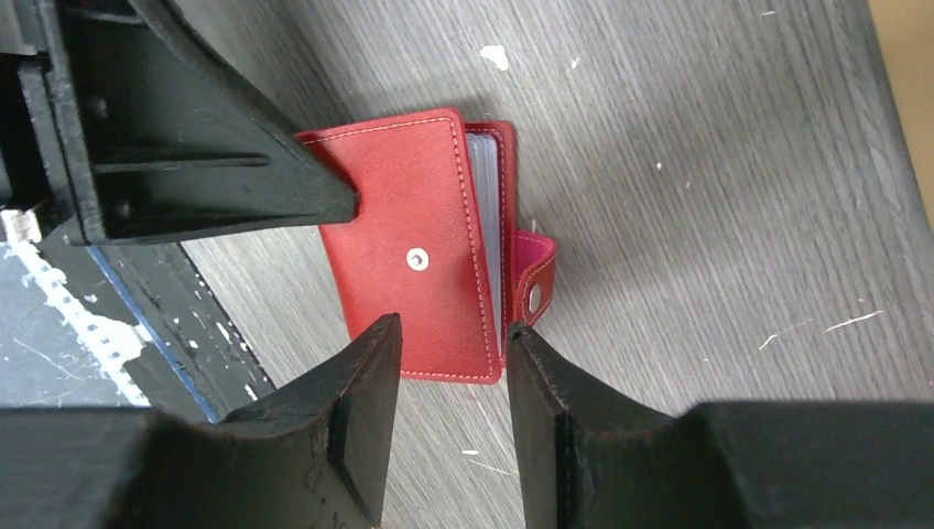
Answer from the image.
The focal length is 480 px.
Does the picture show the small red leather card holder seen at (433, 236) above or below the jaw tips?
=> above
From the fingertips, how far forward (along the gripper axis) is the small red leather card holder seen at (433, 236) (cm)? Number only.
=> 3.8
